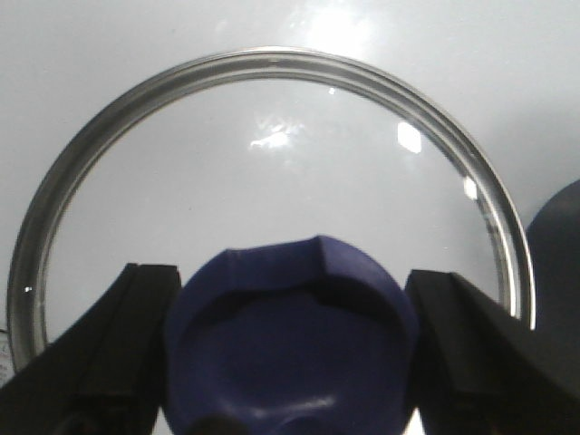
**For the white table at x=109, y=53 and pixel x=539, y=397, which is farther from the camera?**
white table at x=109, y=53

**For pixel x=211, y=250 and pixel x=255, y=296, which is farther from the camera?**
pixel x=211, y=250

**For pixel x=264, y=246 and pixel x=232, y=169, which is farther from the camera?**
pixel x=232, y=169

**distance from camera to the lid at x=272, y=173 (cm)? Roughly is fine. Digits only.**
31

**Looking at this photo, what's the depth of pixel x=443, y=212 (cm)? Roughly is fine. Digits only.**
30

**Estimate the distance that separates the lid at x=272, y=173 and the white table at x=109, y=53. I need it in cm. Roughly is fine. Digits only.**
16

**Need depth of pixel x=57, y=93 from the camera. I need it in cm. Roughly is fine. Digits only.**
33

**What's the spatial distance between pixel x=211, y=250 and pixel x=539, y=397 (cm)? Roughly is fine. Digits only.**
25

